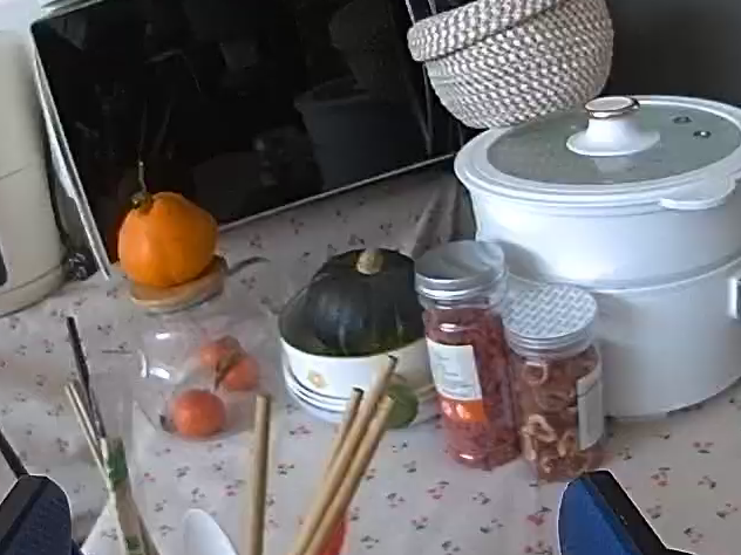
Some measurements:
Would cropping away the right half of the photo leave the basket at (531, 49) in it?
Answer:
no
To move the basket at (531, 49) toward the middle of the image, do I slide it left or right?
Answer:
left
